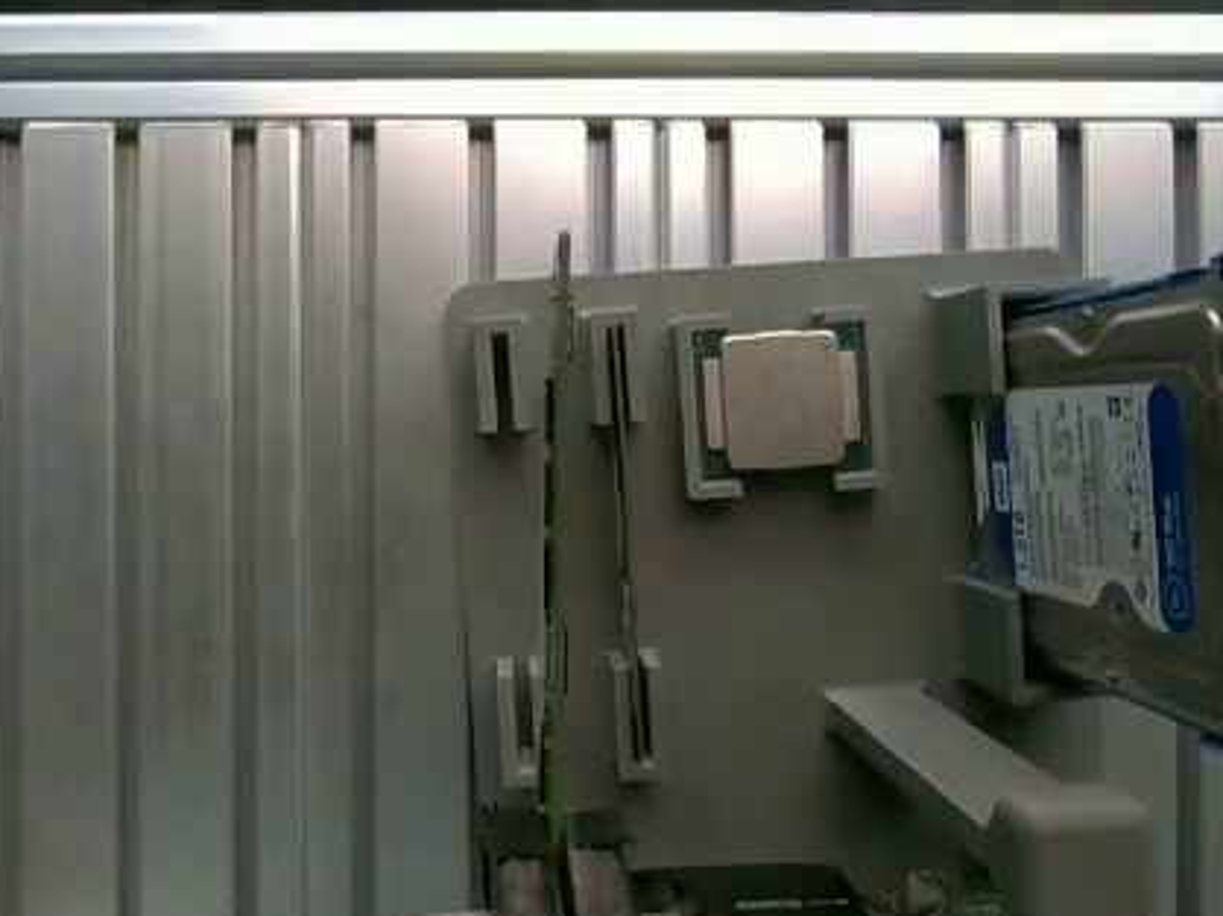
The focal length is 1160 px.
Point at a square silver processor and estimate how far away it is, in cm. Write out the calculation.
Pixel: (785, 414)
Edges: (780, 331), (790, 468)
Size in pixels = √((790 - 780)² + (468 - 331)²) = 137 px
Physical size ≈ 4.4 cm
Depth = focal length × physical size / size in pixels = 1160 × 4.4 / 137 = 37.3 cm
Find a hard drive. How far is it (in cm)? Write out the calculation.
Pixel: (1183, 498)
Edges: (1186, 276), (1190, 721)
Size in pixels = √((1190 - 1186)² + (721 - 276)²) = 445 px
Physical size ≈ 10.3 cm
Depth = focal length × physical size / size in pixels = 1160 × 10.3 / 445 = 26.8 cm
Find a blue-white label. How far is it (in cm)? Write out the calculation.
Pixel: (1086, 463)
Edges: (1083, 387), (1094, 603)
Size in pixels = √((1094 - 1083)² + (603 - 387)²) = 216 px
Physical size ≈ 5.7 cm
Depth = focal length × physical size / size in pixels = 1160 × 5.7 / 216 = 30.6 cm
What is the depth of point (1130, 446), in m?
0.283
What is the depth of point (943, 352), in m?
0.378
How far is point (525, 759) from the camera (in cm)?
36.2
